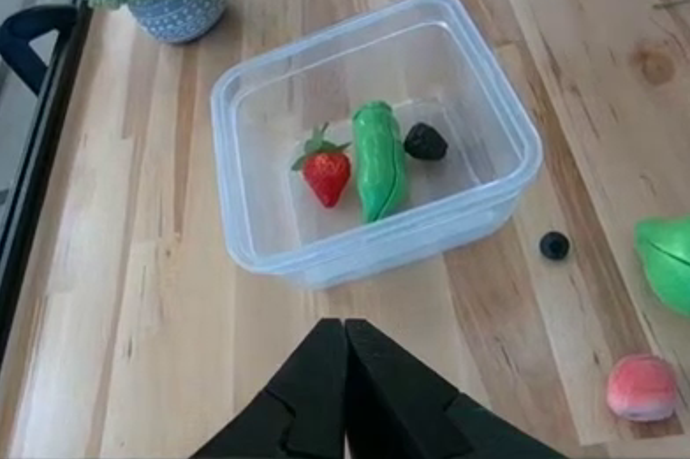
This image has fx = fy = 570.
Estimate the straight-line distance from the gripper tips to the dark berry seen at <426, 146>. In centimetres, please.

27.3 centimetres

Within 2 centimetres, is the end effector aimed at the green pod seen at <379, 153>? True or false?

False

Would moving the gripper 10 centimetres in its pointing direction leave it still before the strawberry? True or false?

True

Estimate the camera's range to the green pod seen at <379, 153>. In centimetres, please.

35.2 centimetres

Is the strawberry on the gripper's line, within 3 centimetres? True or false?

True

